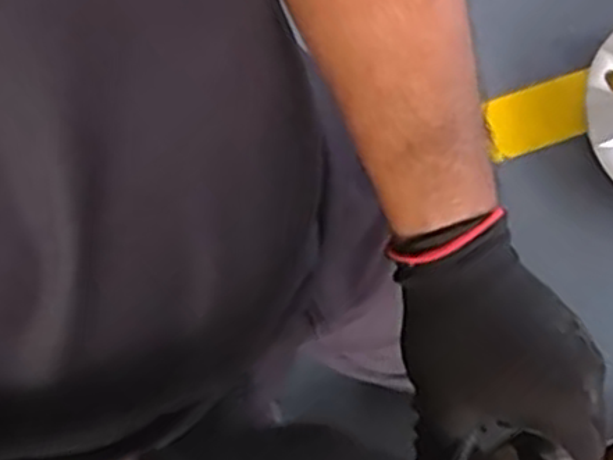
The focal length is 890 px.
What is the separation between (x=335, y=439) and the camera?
389 mm

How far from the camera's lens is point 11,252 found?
0.946 ft

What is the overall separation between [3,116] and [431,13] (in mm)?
184

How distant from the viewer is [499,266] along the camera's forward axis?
15.95 inches

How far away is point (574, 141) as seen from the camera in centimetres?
141.0

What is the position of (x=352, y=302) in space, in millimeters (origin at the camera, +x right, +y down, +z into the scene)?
(35, 53, 652)

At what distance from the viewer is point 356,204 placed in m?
0.616

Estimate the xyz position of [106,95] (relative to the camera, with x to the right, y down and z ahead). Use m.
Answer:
(-0.057, -0.039, 0.277)

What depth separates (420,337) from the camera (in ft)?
1.358

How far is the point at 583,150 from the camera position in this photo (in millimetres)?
1402

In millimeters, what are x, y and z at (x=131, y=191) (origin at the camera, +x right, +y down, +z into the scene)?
(-57, -12, 309)

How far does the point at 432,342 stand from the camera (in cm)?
41.0

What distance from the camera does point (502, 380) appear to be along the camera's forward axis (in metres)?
0.396
